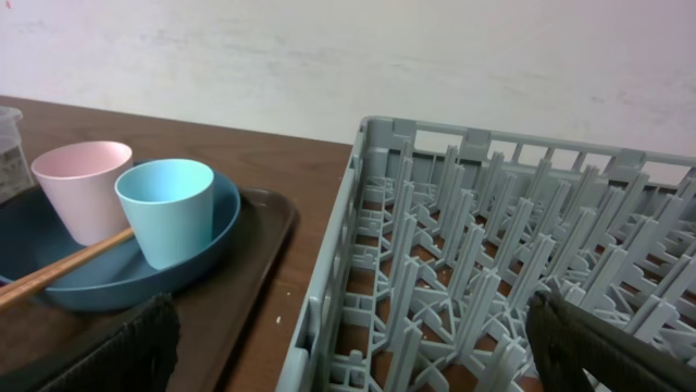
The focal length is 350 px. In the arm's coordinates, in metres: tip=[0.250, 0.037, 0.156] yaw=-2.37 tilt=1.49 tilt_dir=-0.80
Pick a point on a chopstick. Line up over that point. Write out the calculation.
Chopstick: at (33, 283)
Spot straight below the gripper: below the image
Error right in the image ≈ -0.199 m
Error up in the image ≈ 0.103 m
Image right, in the arm's axes = (cos(yaw), sin(yaw)) = (cos(-2.37), sin(-2.37)) = (-0.717, -0.697)
Image up, in the arm's axes = (-sin(yaw), cos(yaw)) = (0.697, -0.717)
Move = error right × image right + error up × image up = -0.199 × (-0.717, -0.697) + 0.103 × (0.697, -0.717) = (0.214, 0.065) m
Goal = tip + move = (0.250, 0.037) + (0.214, 0.065) = (0.464, 0.102) m
Length of the move = √(0.214² + 0.065²) = 0.224 m
Lined up before moving (within 0.02 m)? 0.224 ≥ 0.02, so no
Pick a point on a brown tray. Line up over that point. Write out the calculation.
Brown tray: at (39, 327)
Spot straight below the gripper: below the image
Error right in the image ≈ -0.224 m
Error up in the image ≈ 0.114 m
Image right, in the arm's axes = (cos(yaw), sin(yaw)) = (cos(-2.37), sin(-2.37)) = (-0.717, -0.697)
Image up, in the arm's axes = (-sin(yaw), cos(yaw)) = (0.697, -0.717)
Move = error right × image right + error up × image up = -0.224 × (-0.717, -0.697) + 0.114 × (0.697, -0.717) = (0.240, 0.074) m
Goal = tip + move = (0.250, 0.037) + (0.240, 0.074) = (0.490, 0.111) m
Length of the move = √(0.240² + 0.074²) = 0.251 m
Lined up before moving (within 0.02 m)? 0.251 ≥ 0.02, so no
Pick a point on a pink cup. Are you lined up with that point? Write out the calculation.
Pink cup: at (83, 195)
Spot straight below the gripper: below the image
Error right in the image ≈ -0.219 m
Error up in the image ≈ 0.189 m
Image right, in the arm's axes = (cos(yaw), sin(yaw)) = (cos(-2.37), sin(-2.37)) = (-0.717, -0.697)
Image up, in the arm's axes = (-sin(yaw), cos(yaw)) = (0.697, -0.717)
Move = error right × image right + error up × image up = -0.219 × (-0.717, -0.697) + 0.189 × (0.697, -0.717) = (0.289, 0.017) m
Goal = tip + move = (0.250, 0.037) + (0.289, 0.017) = (0.539, 0.054) m
Length of the move = √(0.289² + 0.017²) = 0.289 m
Lined up (within 0.02 m)? 0.289 ≥ 0.02, so no
